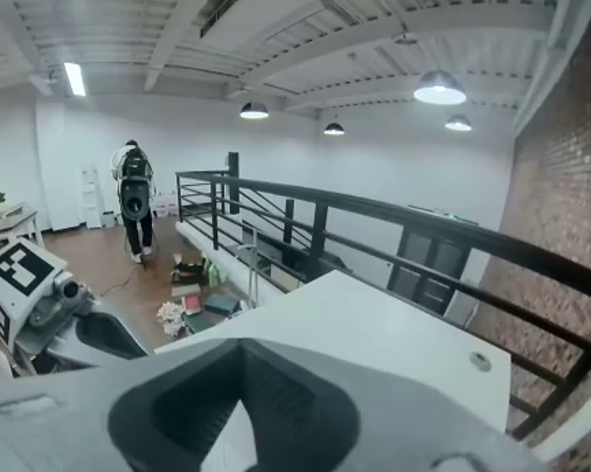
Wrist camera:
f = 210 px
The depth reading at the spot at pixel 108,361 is 0.4 feet.
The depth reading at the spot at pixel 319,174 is 21.3 feet.
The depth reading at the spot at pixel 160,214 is 11.8 feet.
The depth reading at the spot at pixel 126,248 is 7.3 feet.
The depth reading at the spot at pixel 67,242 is 6.5 feet.
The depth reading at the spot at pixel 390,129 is 16.1 feet.
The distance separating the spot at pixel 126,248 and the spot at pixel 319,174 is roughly 18.6 feet.
